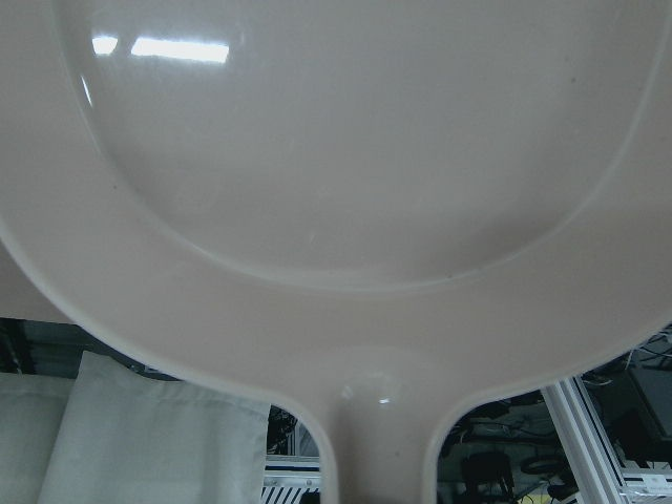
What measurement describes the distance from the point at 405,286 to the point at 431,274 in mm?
10

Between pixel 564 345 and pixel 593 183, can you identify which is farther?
pixel 593 183

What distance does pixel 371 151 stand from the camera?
0.181 meters

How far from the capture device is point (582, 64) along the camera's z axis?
176mm

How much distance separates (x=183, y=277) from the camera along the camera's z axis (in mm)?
164

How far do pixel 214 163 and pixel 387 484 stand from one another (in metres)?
0.119

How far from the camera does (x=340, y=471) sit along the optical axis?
13.3 centimetres

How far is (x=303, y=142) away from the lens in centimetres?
17.9

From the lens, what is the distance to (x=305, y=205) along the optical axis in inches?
7.11

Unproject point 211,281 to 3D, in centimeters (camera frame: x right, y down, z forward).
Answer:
(-4.3, 0.9, 16.9)

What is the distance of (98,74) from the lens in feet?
0.547

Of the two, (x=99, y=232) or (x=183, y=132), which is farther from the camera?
(x=183, y=132)

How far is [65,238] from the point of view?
0.140 metres

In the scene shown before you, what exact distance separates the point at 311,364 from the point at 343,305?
0.105 ft

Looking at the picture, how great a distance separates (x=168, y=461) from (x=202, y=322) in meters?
0.941

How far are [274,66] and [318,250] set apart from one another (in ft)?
0.222

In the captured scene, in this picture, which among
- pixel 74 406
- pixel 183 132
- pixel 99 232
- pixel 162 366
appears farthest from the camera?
pixel 74 406

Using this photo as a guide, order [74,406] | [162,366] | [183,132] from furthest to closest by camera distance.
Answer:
[74,406], [183,132], [162,366]

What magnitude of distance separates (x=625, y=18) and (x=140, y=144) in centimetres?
17.6

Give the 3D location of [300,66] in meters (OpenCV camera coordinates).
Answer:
(-0.013, -0.067, 0.174)

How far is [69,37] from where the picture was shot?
0.162 m

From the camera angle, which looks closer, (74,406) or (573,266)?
(573,266)

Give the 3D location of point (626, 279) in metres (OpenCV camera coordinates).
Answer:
(0.089, 0.008, 0.151)
